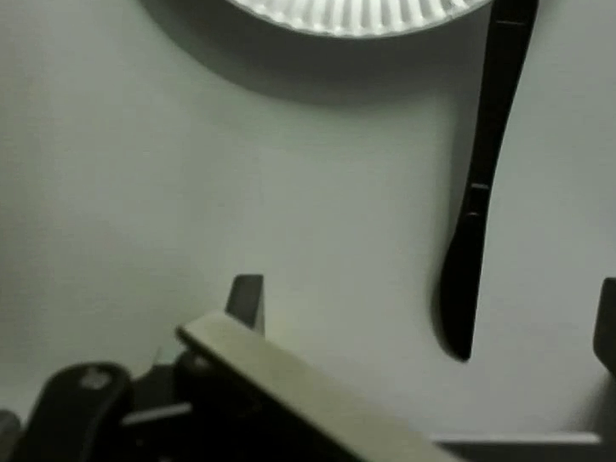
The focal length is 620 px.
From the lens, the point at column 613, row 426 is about 32.6 cm away.
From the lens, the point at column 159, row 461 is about 11.2 cm away.
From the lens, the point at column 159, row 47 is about 30.5 cm away.
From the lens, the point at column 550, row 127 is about 28.8 cm away.
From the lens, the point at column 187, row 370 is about 11.2 cm away.
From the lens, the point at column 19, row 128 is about 32.9 cm away.
